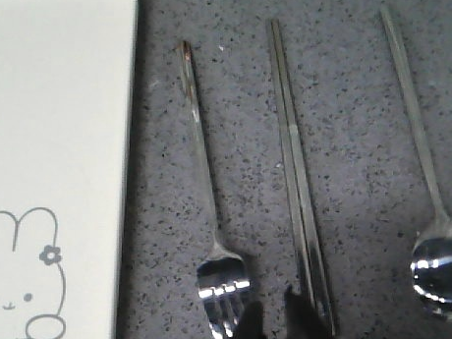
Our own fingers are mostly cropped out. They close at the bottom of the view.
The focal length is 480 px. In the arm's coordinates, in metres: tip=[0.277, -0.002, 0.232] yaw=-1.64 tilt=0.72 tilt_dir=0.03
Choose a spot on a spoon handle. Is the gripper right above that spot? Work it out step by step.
Spoon handle: pixel (394, 37)
Where the gripper would land: (280, 335)
Error right in the image: about 0.060 m
Error up in the image: about 0.176 m
Image right, in the arm's axes = (cos(yaw), sin(yaw)) = (cos(-1.64), sin(-1.64)) = (-0.069, -0.998)
Image up, in the arm's axes = (-sin(yaw), cos(yaw)) = (0.998, -0.069)
Move = error right * image right + error up * image up = 0.060 * (-0.069, -0.998) + 0.176 * (0.998, -0.069) = (0.172, -0.072) m
Goal = tip + move = (0.277, -0.002) + (0.172, -0.072) = (0.449, -0.074) m
Distance to move = sqrt(0.172^2 + (-0.072)^2) = 0.186 m
Lined up (within 0.02 m)? 0.186 >= 0.02, so no
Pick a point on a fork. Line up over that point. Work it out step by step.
Fork: pixel (224, 285)
Where the gripper would land: (280, 335)
Error right in the image: about -0.035 m
Error up in the image: about 0.035 m
Image right, in the arm's axes = (cos(yaw), sin(yaw)) = (cos(-1.64), sin(-1.64)) = (-0.069, -0.998)
Image up, in the arm's axes = (-sin(yaw), cos(yaw)) = (0.998, -0.069)
Move = error right * image right + error up * image up = -0.035 * (-0.069, -0.998) + 0.035 * (0.998, -0.069) = (0.037, 0.033) m
Goal = tip + move = (0.277, -0.002) + (0.037, 0.033) = (0.314, 0.031) m
Distance to move = sqrt(0.037^2 + 0.033^2) = 0.050 m
Already lined up (within 0.02 m)? 0.050 >= 0.02, so no
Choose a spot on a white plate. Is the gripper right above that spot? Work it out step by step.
White plate: pixel (45, 46)
Where the gripper would land: (280, 335)
Error right in the image: about -0.150 m
Error up in the image: about 0.188 m
Image right, in the arm's axes = (cos(yaw), sin(yaw)) = (cos(-1.64), sin(-1.64)) = (-0.069, -0.998)
Image up, in the arm's axes = (-sin(yaw), cos(yaw)) = (0.998, -0.069)
Move = error right * image right + error up * image up = -0.150 * (-0.069, -0.998) + 0.188 * (0.998, -0.069) = (0.198, 0.137) m
Goal = tip + move = (0.277, -0.002) + (0.198, 0.137) = (0.475, 0.135) m
Distance to move = sqrt(0.198^2 + 0.137^2) = 0.241 m
Lined up (within 0.02 m)? 0.241 >= 0.02, so no
